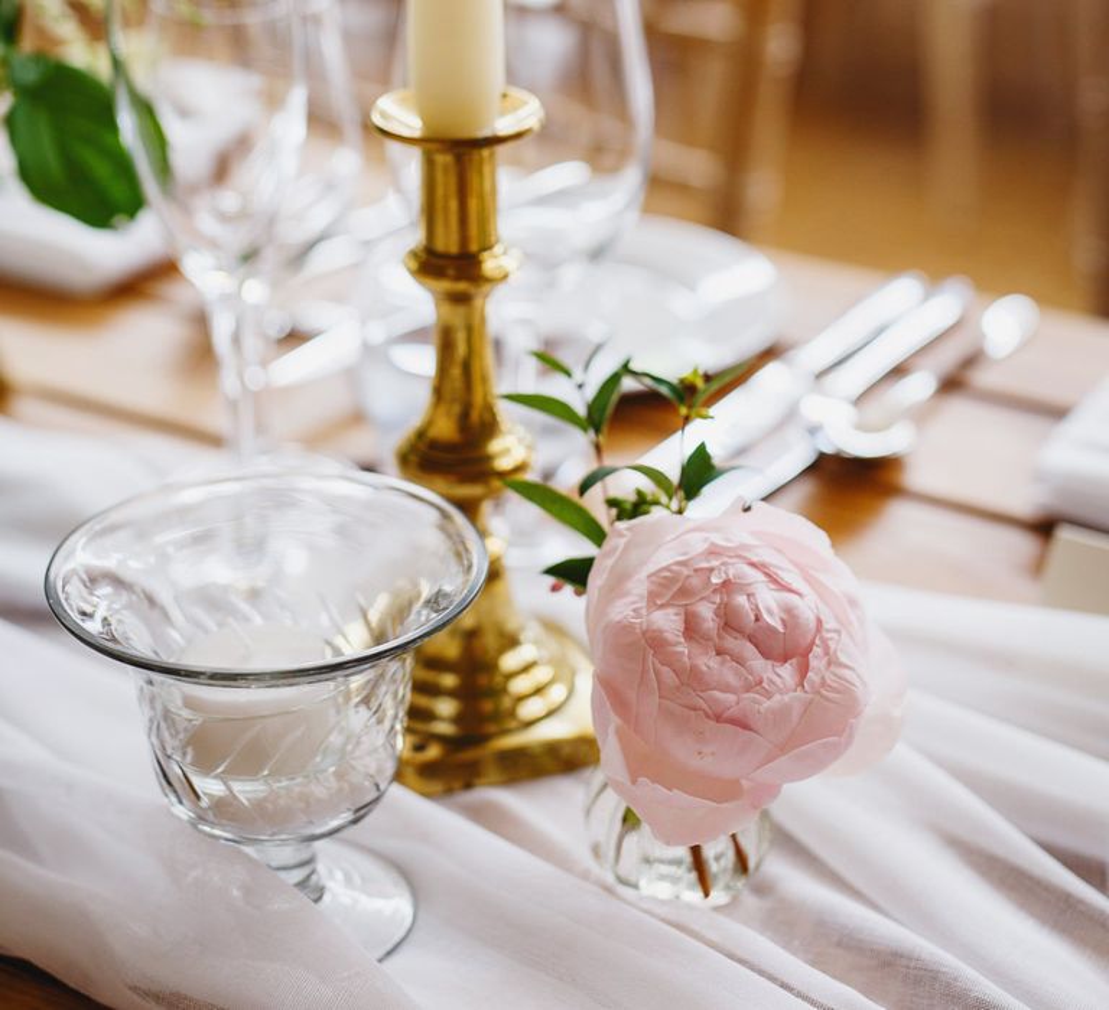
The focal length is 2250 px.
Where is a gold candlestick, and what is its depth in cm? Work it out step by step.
Location: (465, 458)
Opposite edges: (407, 94), (500, 781)
Span in the image = sqrt((500 - 407)**2 + (781 - 94)**2) = 693 px
Real span ~ 18.1 cm
Depth = focal length * real span / span in the image = 2250 * 18.1 / 693 = 58.8 cm
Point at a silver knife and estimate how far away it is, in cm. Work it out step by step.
Location: (792, 375)
Opposite edges: (659, 468), (924, 280)
Span in the image = sqrt((924 - 659)**2 + (468 - 280)**2) = 325 px
Real span ~ 11.0 cm
Depth = focal length * real span / span in the image = 2250 * 11.0 / 325 = 76.2 cm
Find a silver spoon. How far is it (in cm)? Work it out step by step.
Location: (920, 387)
Opposite edges: (828, 450), (1036, 306)
Span in the image = sqrt((1036 - 828)**2 + (450 - 306)**2) = 253 px
Real span ~ 8.5 cm
Depth = focal length * real span / span in the image = 2250 * 8.5 / 253 = 75.6 cm
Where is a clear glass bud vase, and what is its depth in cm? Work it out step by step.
Location: (670, 862)
Opposite edges: (586, 830), (750, 876)
Span in the image = sqrt((750 - 586)**2 + (876 - 830)**2) = 170 px
Real span ~ 4.2 cm
Depth = focal length * real span / span in the image = 2250 * 4.2 / 170 = 55.6 cm
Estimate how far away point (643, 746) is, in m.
0.50
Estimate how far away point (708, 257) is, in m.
0.86
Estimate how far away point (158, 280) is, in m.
0.87
